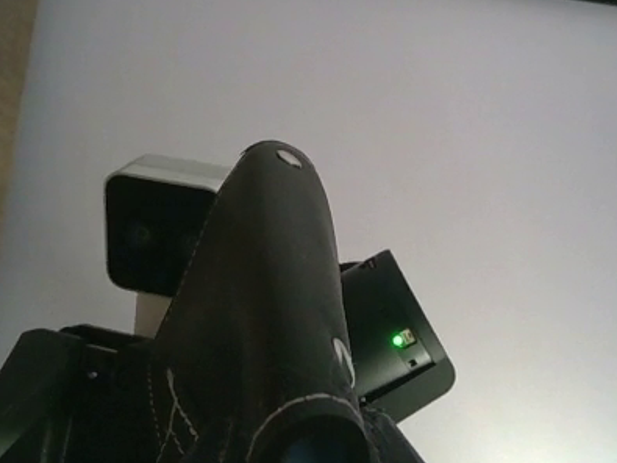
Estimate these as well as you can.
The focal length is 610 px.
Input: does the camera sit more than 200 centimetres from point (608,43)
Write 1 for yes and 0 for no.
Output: 0
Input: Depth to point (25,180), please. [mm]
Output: Around 725 millimetres
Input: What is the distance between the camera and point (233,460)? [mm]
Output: Around 75 millimetres
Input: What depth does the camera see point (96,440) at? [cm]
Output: Around 20.0 centimetres
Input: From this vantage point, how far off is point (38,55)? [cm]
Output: Around 74.4 centimetres
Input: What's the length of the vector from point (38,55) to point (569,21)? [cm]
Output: Around 69.4 centimetres
